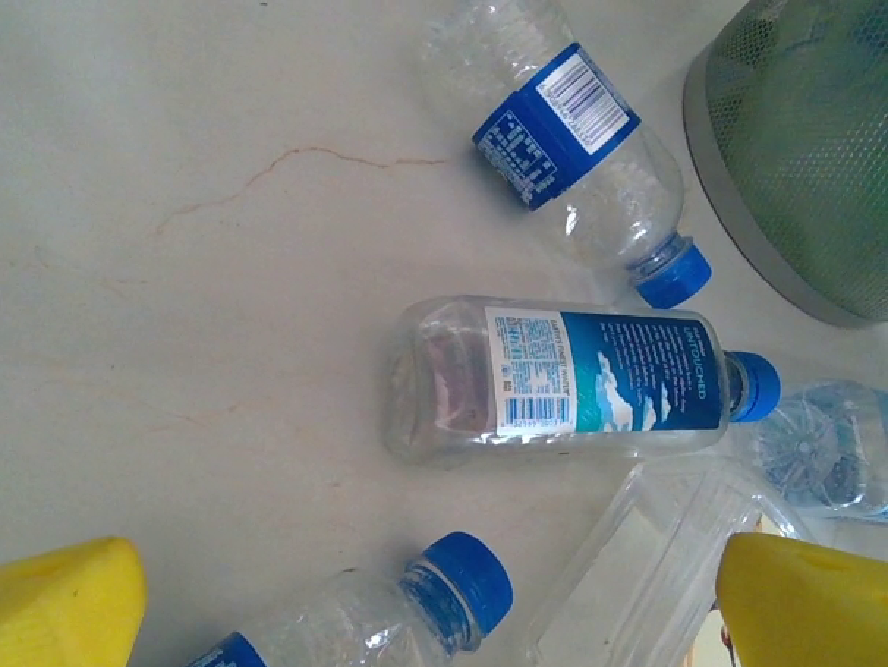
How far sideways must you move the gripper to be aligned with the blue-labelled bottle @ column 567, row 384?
Should be 4.4 cm to the right.
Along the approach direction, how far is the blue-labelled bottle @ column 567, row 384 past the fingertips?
The blue-labelled bottle @ column 567, row 384: 8.9 cm.
